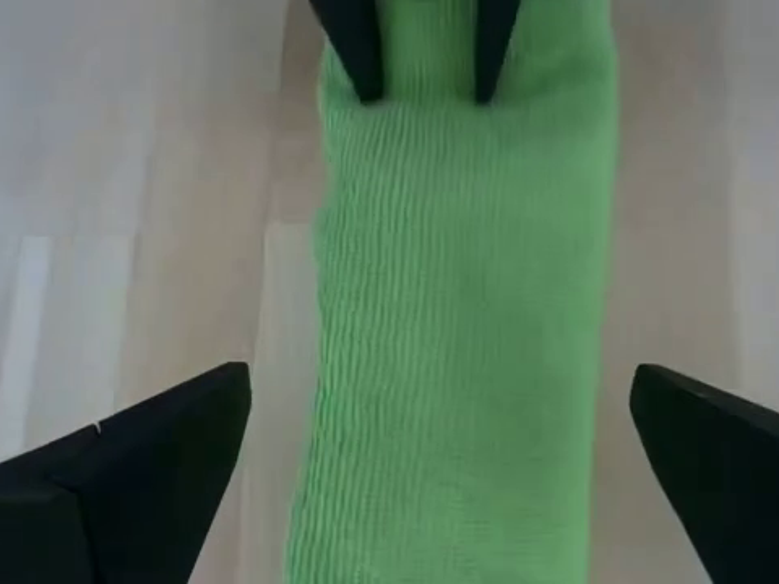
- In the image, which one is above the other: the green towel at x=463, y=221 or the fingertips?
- the green towel at x=463, y=221
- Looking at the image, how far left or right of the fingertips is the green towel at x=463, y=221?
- 1.0 cm right
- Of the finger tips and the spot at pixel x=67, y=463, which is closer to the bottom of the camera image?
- the spot at pixel x=67, y=463
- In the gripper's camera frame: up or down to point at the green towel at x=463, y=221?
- up
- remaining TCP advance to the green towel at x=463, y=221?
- around 4.7 cm
